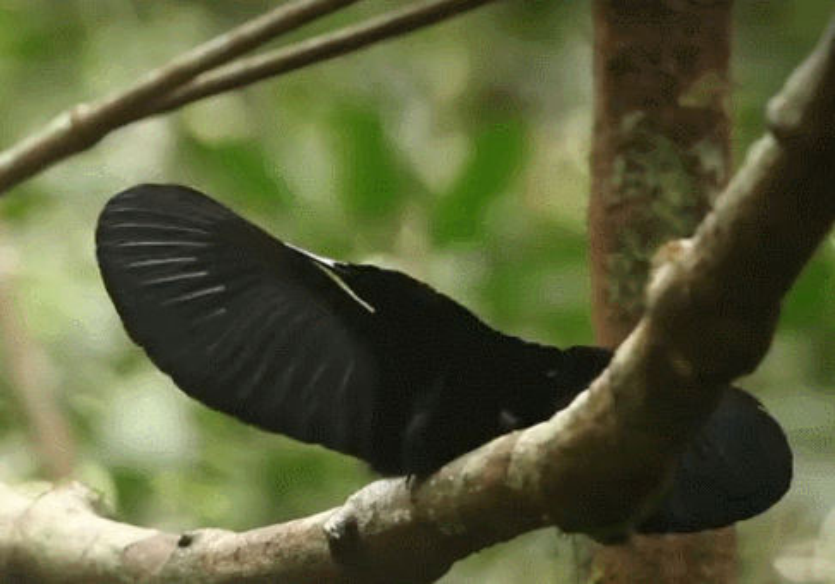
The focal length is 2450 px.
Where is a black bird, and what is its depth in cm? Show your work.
Location: (375, 354)
Opposite edges: (97, 251), (782, 493)
Size in pixels = sqrt((782 - 97)^2 + (493 - 251)^2) = 726 px
Actual size: about 25.0 cm
Distance from the camera = focal length * actual size / size in pixels = 2450 * 25.0 / 726 = 84.4 cm
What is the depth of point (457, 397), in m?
0.83
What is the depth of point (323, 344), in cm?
86.6
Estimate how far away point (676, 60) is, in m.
1.01
